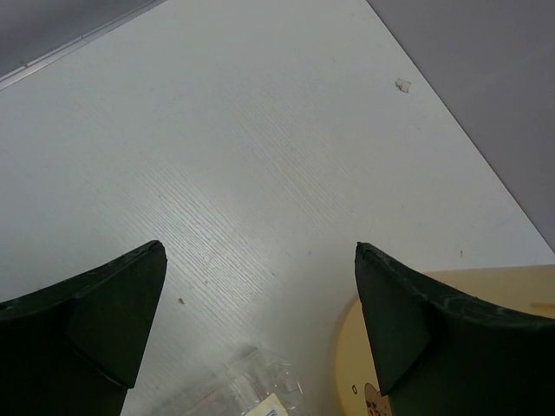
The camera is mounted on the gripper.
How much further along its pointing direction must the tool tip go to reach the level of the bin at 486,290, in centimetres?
3.5 centimetres.
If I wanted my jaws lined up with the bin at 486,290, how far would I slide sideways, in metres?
Right 0.168 metres.
